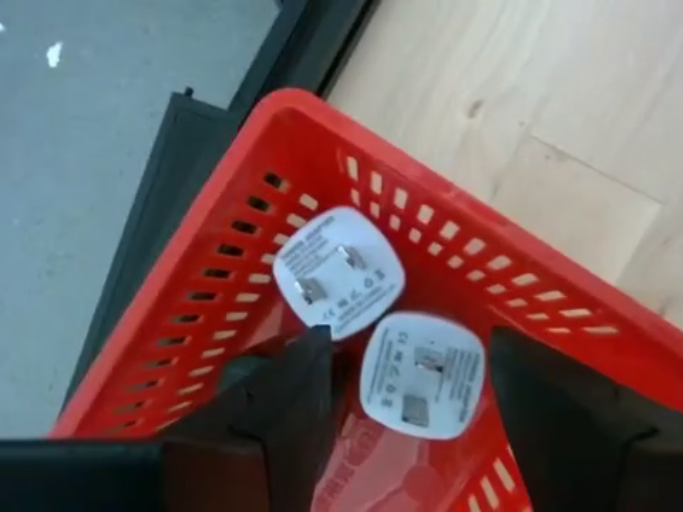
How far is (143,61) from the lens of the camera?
1086 millimetres

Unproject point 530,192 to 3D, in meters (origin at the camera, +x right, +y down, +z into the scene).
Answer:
(0.059, -0.020, 0.142)

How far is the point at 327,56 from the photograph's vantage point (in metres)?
0.140

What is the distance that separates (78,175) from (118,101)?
0.648 ft

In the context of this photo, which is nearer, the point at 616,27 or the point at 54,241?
the point at 616,27

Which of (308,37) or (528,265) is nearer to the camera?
(528,265)

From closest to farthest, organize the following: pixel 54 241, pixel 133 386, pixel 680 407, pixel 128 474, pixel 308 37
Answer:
pixel 128 474
pixel 680 407
pixel 133 386
pixel 308 37
pixel 54 241

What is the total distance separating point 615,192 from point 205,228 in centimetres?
12.0

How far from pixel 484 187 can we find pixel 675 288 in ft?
0.215

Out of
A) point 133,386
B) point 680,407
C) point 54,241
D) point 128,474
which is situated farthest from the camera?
point 54,241

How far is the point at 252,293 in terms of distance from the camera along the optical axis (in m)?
0.134

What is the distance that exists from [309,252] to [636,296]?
0.102m

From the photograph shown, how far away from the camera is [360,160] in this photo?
0.318ft

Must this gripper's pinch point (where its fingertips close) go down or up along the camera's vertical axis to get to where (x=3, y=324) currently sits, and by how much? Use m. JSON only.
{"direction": "down", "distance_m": 0.146}

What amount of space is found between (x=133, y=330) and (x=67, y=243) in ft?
3.870

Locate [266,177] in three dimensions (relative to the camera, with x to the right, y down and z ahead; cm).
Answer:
(-1.7, -1.9, 11.0)

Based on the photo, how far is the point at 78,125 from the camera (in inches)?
43.78

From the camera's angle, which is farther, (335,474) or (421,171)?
(335,474)

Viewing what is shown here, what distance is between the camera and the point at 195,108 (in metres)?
0.537

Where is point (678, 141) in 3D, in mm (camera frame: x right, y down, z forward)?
(103, -35, 134)

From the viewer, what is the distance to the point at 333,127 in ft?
0.306

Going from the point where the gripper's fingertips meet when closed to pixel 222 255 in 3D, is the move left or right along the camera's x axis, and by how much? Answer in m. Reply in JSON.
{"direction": "left", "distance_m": 0.044}

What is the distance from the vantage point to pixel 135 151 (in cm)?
108.9

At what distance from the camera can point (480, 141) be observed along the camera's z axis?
0.473ft

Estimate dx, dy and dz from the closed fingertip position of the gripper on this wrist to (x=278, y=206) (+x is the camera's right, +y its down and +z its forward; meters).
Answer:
(-0.032, -0.033, 0.009)

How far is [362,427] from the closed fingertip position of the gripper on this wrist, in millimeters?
48

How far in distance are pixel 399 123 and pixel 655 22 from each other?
8.4 cm
